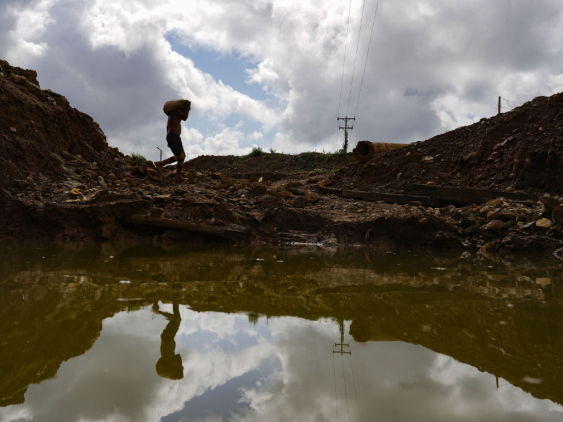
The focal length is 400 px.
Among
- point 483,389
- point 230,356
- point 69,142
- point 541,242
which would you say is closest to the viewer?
point 483,389

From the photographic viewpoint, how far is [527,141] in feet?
36.2

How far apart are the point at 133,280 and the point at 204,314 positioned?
1.27 metres

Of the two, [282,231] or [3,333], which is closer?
[3,333]

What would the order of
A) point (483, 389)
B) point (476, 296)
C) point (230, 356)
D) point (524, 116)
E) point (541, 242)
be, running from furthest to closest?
point (524, 116) → point (541, 242) → point (476, 296) → point (230, 356) → point (483, 389)

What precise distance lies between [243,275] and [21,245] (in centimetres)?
450

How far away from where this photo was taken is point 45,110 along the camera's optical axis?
10.1 m

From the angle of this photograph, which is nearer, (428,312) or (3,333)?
(3,333)

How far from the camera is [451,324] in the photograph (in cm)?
226

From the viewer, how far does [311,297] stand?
2970 mm

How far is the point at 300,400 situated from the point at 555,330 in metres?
1.65

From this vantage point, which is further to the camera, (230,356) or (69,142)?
(69,142)

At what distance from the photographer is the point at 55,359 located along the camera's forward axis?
1606 mm

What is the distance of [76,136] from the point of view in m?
10.8

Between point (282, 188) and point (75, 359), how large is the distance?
30.3 feet

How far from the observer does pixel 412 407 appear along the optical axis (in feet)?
4.24

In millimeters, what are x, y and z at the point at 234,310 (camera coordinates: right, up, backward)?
(-295, -620, -2481)

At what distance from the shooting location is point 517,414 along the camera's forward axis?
1277 mm

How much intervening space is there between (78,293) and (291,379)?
197 centimetres

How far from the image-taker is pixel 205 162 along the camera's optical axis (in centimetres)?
3106

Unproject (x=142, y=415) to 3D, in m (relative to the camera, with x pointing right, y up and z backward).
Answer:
(-0.43, -0.63, -1.22)

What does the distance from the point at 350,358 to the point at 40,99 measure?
1175 centimetres

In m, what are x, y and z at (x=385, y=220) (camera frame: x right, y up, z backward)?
(2.16, -0.19, -8.26)
